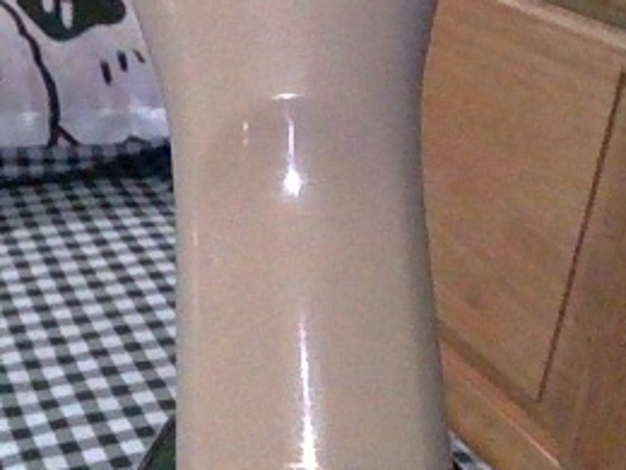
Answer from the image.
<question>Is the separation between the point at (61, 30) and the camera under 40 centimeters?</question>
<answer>No</answer>
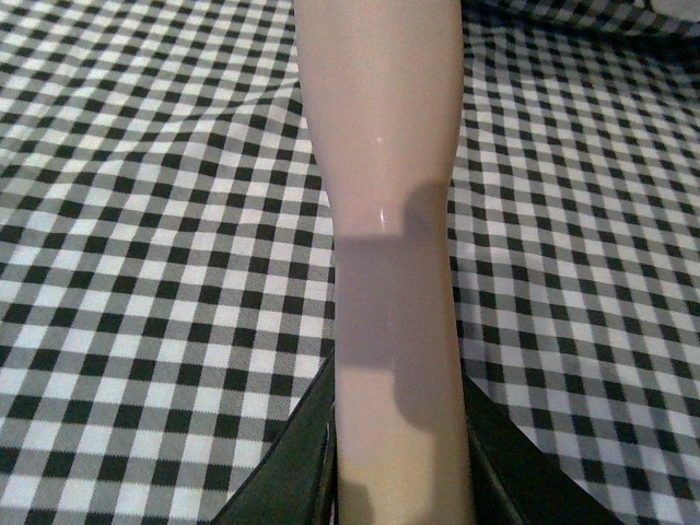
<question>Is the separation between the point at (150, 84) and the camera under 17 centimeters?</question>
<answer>No</answer>
